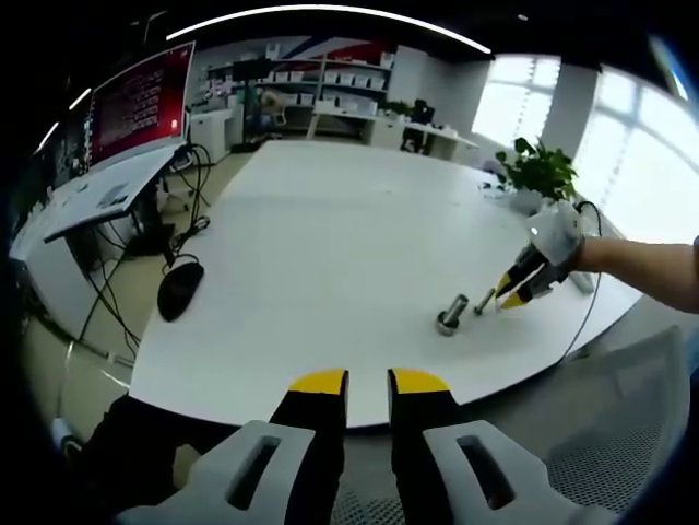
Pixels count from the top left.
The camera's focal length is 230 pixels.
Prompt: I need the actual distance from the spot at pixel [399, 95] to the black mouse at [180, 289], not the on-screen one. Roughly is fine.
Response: Going straight from the spot at pixel [399, 95] to the black mouse at [180, 289] covers 490 cm.

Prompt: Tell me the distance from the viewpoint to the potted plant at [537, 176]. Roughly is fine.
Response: From the viewpoint of this photo, the potted plant at [537, 176] is 77 cm away.

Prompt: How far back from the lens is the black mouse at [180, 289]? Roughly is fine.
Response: The black mouse at [180, 289] sits 28 cm from the camera.

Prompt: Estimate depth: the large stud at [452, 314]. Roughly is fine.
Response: The range from the camera to the large stud at [452, 314] is 32 cm.

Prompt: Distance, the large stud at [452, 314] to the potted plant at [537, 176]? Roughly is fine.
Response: distance from the large stud at [452, 314] to the potted plant at [537, 176] is roughly 93 cm

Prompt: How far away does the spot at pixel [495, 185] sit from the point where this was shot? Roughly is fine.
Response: The distance between the lens and the spot at pixel [495, 185] is 111 cm.

